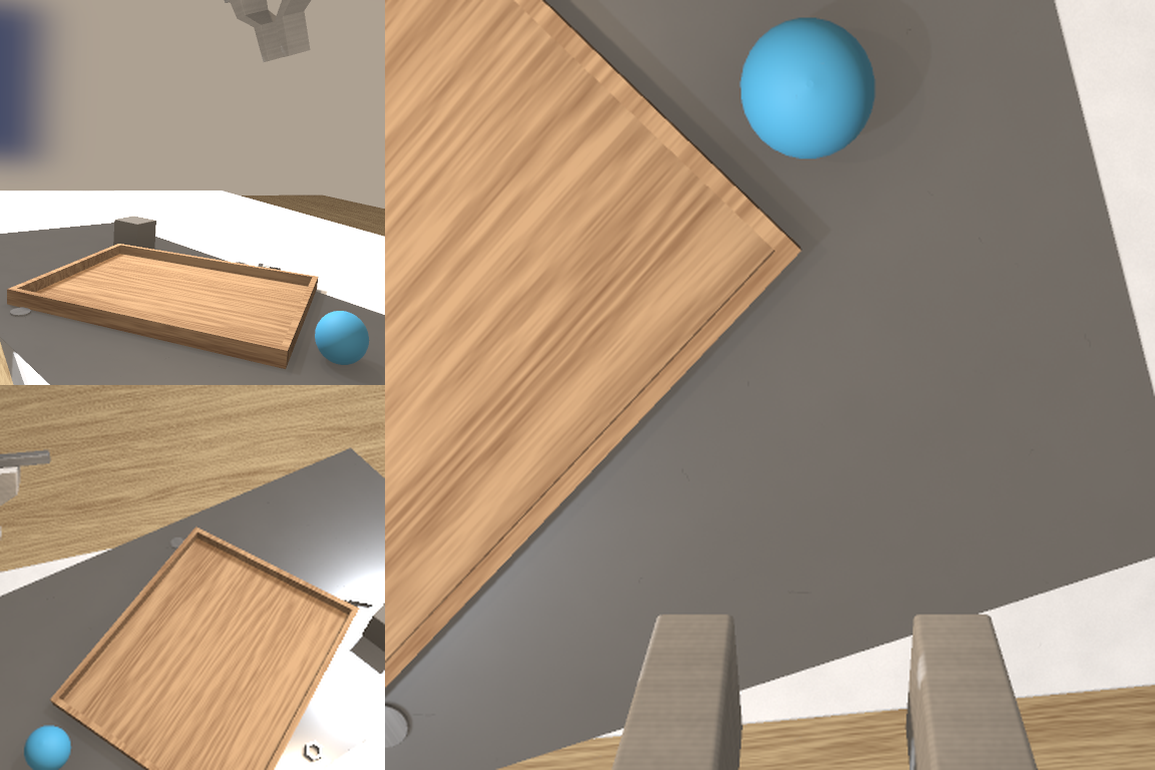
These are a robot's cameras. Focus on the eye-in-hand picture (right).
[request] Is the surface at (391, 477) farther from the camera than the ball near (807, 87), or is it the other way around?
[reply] The surface at (391, 477) is the more distant one.
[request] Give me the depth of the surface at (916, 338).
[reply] Approximately 329 millimetres.
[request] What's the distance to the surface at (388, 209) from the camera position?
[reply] Around 317 millimetres.
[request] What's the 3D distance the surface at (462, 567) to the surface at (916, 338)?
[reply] 190 millimetres or so.
